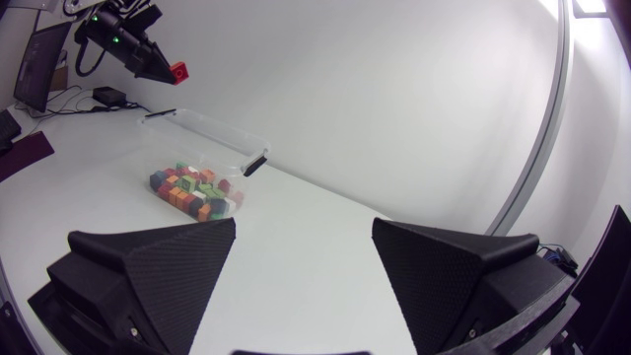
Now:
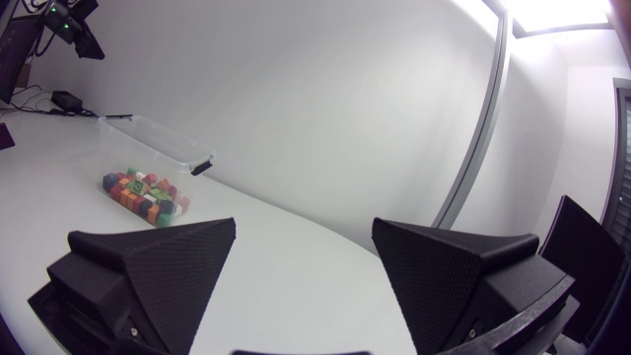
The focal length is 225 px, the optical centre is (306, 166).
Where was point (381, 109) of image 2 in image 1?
[445, 96]
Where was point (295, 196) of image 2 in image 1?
[354, 186]
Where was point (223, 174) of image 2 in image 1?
[279, 161]
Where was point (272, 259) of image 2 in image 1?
[327, 259]
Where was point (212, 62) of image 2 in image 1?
[261, 46]
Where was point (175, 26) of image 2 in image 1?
[217, 10]
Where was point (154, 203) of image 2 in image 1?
[204, 202]
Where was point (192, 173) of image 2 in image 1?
[244, 174]
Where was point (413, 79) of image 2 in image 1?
[478, 63]
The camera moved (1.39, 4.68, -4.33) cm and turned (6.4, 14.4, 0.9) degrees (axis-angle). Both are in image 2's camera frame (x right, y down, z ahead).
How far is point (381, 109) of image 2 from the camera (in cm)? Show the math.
Match in image 1: (445, 96)
Lens distortion: too large to triangulate
Estimated depth ≈ 78.9 cm
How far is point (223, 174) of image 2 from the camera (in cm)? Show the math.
Match in image 1: (279, 161)
Lens distortion: small
Without the rotation = (279, 161) rotated by (-6.4, -14.4, -0.9) degrees = (218, 188)
Shift in y = 188 - 174 = 14 px
Pixels from centre = 188 - 166 = 22 px
Depth = (focal length · move down - pixels from centre · move ahead) / shift = (225 · 4.68 - 22 · (-4.33)) / 14 = (1053 - (-95.26)) / 14 = 1148.26 / 14 = 82.0 cm
